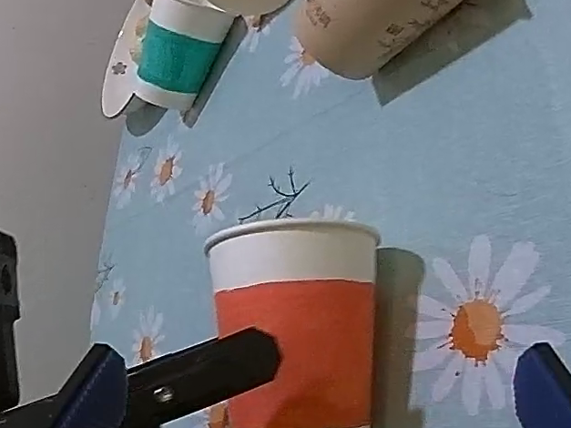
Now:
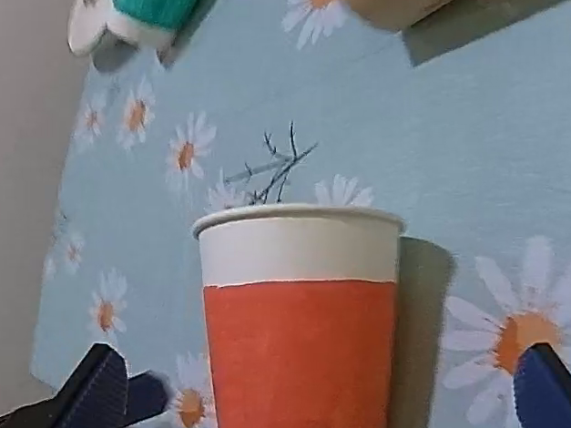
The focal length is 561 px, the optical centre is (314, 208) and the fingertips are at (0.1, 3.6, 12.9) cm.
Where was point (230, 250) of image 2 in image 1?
[234, 261]
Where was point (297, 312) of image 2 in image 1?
[290, 308]
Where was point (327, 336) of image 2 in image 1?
[316, 327]
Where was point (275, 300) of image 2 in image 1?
[272, 298]
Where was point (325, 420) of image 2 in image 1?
[318, 399]
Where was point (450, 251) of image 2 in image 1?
[420, 257]
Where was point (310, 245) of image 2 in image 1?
[299, 253]
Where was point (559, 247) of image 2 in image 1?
[498, 242]
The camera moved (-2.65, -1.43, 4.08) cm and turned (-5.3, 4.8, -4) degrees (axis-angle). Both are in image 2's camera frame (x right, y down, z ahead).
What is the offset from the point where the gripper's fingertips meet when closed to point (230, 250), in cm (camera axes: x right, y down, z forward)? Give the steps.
In image 1: (234, 261)
Lens distortion: small
With the camera's turn undone = (234, 261) rotated by (5.3, -4.8, 4) degrees = (184, 202)
Parallax in y = 202 - 250 = -48 px
Pixels from centre = 202 - 208 = -6 px
Depth = (focal length * move down - pixels from centre * move ahead) / parallax = (561 * (-1.43) - (-6) * 4.08) / (-48) = (-802.23 - (-24.48)) / (-48) = -777.75 / (-48) = 16.2 cm
Right of the camera = (x - centre x) * depth / focal length = (230 - 314) * 16.2 / 561 = -2.4 cm
Down from the camera = (y - centre y) * depth / focal length = (250 - 208) * 16.2 / 561 = 1.2 cm
Offset = (right, down, depth) - fingertips = (-2.4, 1.2, 16.2) - (0.1, 3.6, 12.9) = (-2.5, -2.4, 3.3) cm
Between the fingers? no
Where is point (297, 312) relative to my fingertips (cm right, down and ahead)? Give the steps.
In image 1: (290, 308)
Lens distortion: small
With the camera's turn undone = (290, 308) rotated by (5.3, -4.8, 4) degrees = (238, 252)
Parallax in y = 252 - 312 = -60 px
Pixels from centre = 252 - 208 = 44 px
Depth = (focal length * move down - pixels from centre * move ahead) / parallax = (561 * (-1.43) - 44 * 4.08) / (-60) = (-802.23 - 179.52) / (-60) = -981.75 / (-60) = 16.4 cm
Right of the camera = (x - centre x) * depth / focal length = (297 - 314) * 16.4 / 561 = -0.5 cm
Down from the camera = (y - centre y) * depth / focal length = (312 - 208) * 16.4 / 561 = 3.0 cm
Offset = (right, down, depth) - fingertips = (-0.5, 3.0, 16.4) - (0.1, 3.6, 12.9) = (-0.6, -0.6, 3.5) cm
Between the fingers? no
